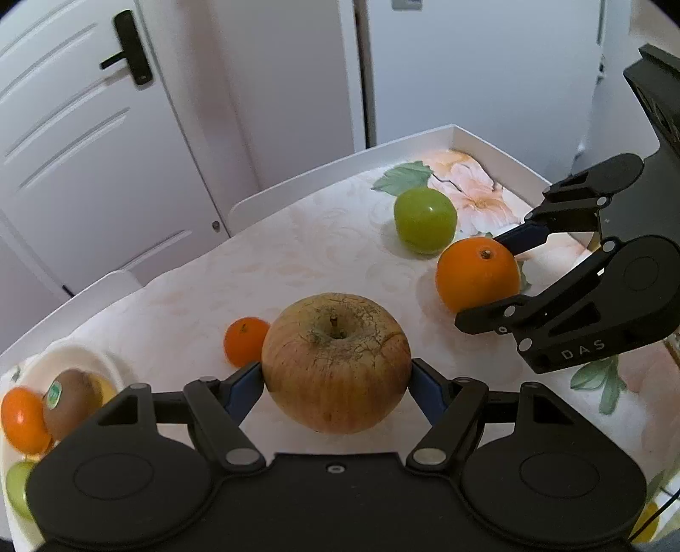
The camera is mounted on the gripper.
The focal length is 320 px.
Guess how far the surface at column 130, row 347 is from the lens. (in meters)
Roughly 0.228 m

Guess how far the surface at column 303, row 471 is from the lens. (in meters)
Roughly 0.057 m

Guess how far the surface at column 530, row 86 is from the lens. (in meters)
Roughly 0.434 m

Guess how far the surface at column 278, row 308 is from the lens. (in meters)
Roughly 0.237 m

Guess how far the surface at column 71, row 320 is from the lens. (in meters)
Roughly 0.233 m

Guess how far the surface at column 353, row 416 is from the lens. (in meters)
Roughly 0.121 m

